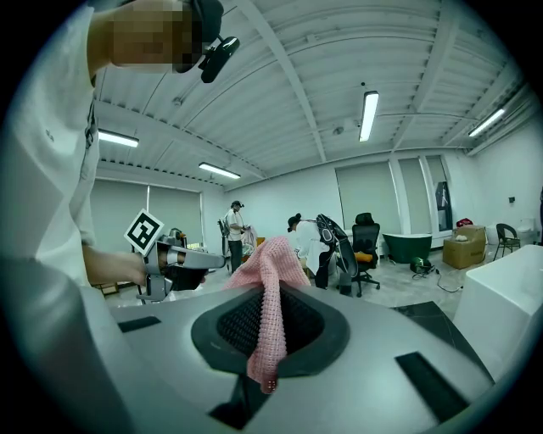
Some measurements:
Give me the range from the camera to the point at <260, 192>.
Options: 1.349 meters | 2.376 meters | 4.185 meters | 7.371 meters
4.185 meters
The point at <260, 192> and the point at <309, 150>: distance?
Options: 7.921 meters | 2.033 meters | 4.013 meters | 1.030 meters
2.033 meters
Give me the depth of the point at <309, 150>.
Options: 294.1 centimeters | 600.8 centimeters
294.1 centimeters
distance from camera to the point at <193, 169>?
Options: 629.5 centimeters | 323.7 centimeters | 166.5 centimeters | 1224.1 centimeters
323.7 centimeters
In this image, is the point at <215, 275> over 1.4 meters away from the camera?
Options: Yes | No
Yes
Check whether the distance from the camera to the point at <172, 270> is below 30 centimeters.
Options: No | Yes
Yes
